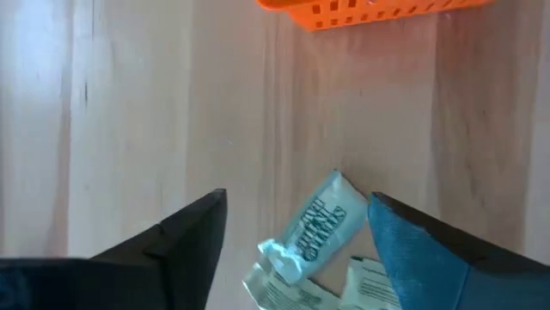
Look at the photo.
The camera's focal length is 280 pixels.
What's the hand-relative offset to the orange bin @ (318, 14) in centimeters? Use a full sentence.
To bring the fingertips to the orange bin @ (318, 14), the gripper must move 1 cm to the right, 7 cm up and 4 cm forward.

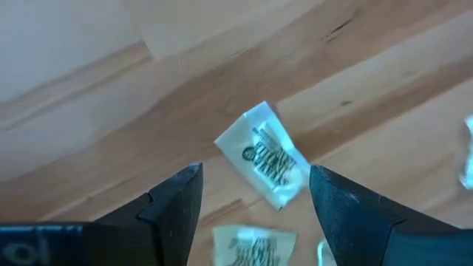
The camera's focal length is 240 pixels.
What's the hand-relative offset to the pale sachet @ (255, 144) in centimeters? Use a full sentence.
To bring the fingertips to the pale sachet @ (255, 144), the gripper must move 0 cm to the left, 0 cm up and 3 cm forward.

